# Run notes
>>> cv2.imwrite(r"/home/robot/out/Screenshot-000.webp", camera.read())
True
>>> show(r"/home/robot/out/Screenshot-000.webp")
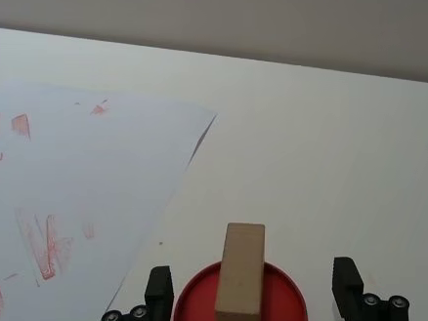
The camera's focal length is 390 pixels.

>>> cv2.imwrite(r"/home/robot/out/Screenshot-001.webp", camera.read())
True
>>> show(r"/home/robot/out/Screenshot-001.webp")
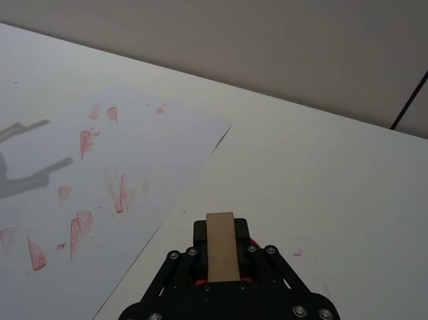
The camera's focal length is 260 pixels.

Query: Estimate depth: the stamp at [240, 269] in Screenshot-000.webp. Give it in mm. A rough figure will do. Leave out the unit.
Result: 162
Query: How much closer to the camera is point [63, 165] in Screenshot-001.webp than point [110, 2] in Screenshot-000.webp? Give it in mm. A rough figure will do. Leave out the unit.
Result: 117
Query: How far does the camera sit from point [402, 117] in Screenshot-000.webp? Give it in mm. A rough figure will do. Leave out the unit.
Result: 286
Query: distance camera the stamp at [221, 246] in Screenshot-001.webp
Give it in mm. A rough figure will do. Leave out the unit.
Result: 150
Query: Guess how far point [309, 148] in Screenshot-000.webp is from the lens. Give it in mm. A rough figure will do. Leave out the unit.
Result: 274
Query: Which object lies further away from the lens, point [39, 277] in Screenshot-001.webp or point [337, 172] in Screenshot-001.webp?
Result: point [337, 172] in Screenshot-001.webp
